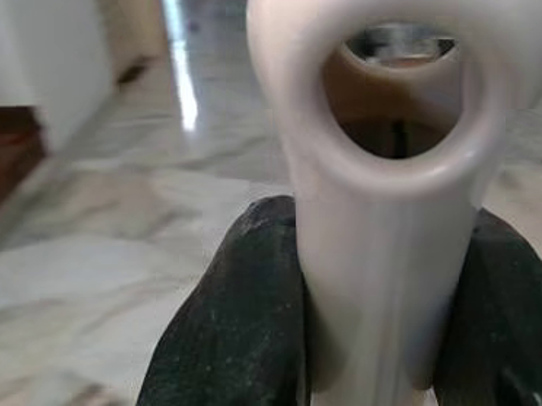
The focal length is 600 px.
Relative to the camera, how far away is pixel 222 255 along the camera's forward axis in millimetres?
86

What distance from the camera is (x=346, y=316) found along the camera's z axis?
0.072 meters

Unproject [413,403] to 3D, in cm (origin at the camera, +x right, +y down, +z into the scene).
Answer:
(2.2, 3.0, 9.0)

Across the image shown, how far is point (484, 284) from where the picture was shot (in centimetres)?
7.3

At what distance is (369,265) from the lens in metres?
0.066

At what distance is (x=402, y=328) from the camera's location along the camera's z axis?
73 millimetres

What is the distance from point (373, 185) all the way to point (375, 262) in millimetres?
10

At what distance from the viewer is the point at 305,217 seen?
69mm

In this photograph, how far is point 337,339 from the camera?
7.5 centimetres

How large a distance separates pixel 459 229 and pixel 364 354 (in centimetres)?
2.1

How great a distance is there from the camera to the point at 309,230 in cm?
6.9

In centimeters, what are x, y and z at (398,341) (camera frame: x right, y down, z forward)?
(1.6, 1.7, 7.5)

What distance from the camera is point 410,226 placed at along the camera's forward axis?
2.45 inches

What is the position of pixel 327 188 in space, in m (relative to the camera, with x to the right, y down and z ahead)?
(0.006, -0.002, 0.063)
